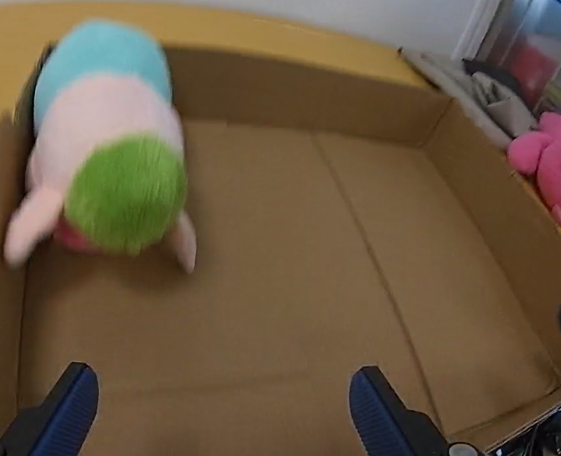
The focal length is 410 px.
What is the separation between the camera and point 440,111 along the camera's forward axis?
17.61 inches

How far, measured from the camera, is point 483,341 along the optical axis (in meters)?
0.308

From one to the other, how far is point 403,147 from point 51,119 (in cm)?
40.1

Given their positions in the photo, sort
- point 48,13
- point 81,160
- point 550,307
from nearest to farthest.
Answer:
point 81,160 → point 550,307 → point 48,13

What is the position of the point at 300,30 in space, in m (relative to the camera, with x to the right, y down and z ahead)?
(0.051, -0.401, 0.761)

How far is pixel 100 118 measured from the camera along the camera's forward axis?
0.623 ft

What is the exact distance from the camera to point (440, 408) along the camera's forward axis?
0.252 meters

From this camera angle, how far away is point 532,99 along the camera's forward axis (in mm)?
896

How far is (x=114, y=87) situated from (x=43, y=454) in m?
0.199

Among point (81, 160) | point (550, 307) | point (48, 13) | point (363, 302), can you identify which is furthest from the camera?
point (48, 13)

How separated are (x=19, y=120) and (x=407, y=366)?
31.3 centimetres

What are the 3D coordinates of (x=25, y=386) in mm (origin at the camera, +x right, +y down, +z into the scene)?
(-136, 85, 176)

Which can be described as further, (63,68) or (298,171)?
(298,171)

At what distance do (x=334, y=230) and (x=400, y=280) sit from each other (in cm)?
6.9

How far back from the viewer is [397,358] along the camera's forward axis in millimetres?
270

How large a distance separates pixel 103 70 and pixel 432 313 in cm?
29.8

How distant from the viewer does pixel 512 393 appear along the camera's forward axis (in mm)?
280

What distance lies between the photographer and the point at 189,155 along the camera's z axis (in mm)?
348

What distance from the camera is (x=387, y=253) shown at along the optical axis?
1.122ft

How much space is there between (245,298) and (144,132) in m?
0.128

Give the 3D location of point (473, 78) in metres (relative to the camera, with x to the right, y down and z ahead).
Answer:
(0.428, -0.326, 0.775)

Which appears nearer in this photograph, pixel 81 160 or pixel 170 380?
pixel 81 160

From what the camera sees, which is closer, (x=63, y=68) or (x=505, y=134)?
(x=63, y=68)
